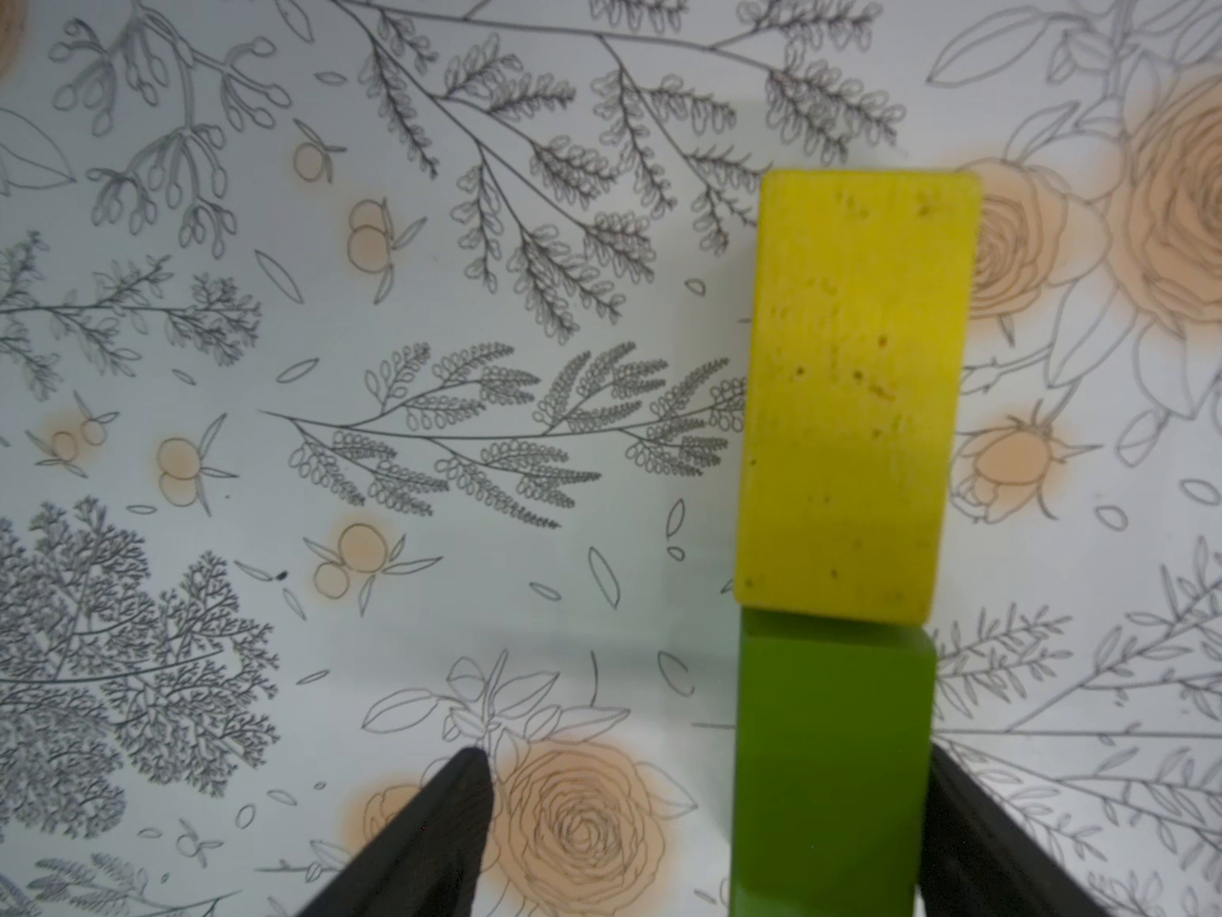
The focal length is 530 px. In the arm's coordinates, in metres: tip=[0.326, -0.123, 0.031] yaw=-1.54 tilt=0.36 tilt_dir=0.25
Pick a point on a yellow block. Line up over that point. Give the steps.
Yellow block: pixel (854, 392)
Spot straight below the gripper: (697, 707)
Gap right in the image ≈ 0.024 m
Gap up in the image ≈ 0.062 m
Image right, in the arm's axes = (cos(yaw), sin(yaw)) = (cos(-1.54), sin(-1.54)) = (0.031, -1.000)
Image up, in the arm's axes = (-sin(yaw), cos(yaw)) = (1.000, 0.031)
Move = gap right · image right + gap up · image up = 0.024 · (0.031, -1.000) + 0.062 · (1.000, 0.031) = (0.063, -0.022) m
New position = tip + move = (0.326, -0.123) + (0.063, -0.022) = (0.389, -0.145) m
Length of the move = √(0.063² + (-0.022)²) = 0.067 m
Lined up before the move (within 0.02 m)? 0.067 ≥ 0.02, so no
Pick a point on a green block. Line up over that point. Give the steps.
Green block: pixel (830, 777)
Spot straight below the gripper: (697, 707)
Gap right in the image ≈ 0.022 m
Gap up in the image ≈ 0.008 m (measured parallel to the ground, though from here the point appears below the landing spot)
Image right, in the arm's axes = (cos(yaw), sin(yaw)) = (cos(-1.54), sin(-1.54)) = (0.031, -1.000)
Image up, in the arm's axes = (-sin(yaw), cos(yaw)) = (1.000, 0.031)
Move = gap right · image right + gap up · image up = 0.022 · (0.031, -1.000) + 0.008 · (1.000, 0.031) = (0.009, -0.022) m
New position = tip + move = (0.326, -0.123) + (0.009, -0.022) = (0.335, -0.145) m
Length of the move = √(0.009² + (-0.022)²) = 0.024 m
Lined up before the move (within 0.02 m)? 0.024 ≥ 0.02, so no
